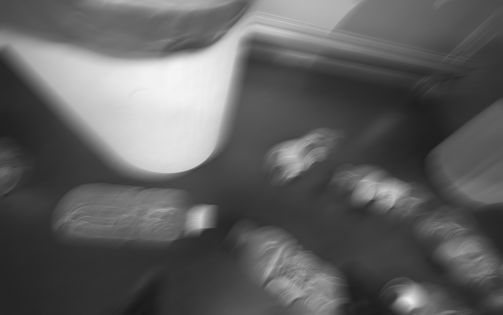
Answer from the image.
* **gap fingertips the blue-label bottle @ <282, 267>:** 0.137 metres.
